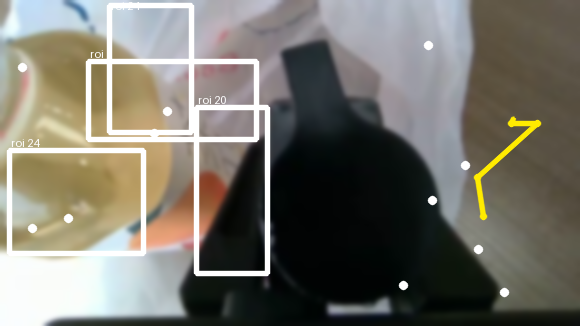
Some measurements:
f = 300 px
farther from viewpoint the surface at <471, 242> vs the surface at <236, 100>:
The surface at <236, 100>
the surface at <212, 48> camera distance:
186 millimetres
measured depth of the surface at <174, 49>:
187 millimetres
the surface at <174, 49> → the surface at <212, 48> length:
24 millimetres
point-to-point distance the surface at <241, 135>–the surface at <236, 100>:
22 millimetres
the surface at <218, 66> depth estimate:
184 millimetres
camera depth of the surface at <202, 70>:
185 millimetres
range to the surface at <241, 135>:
173 millimetres
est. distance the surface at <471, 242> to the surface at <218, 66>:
166 millimetres
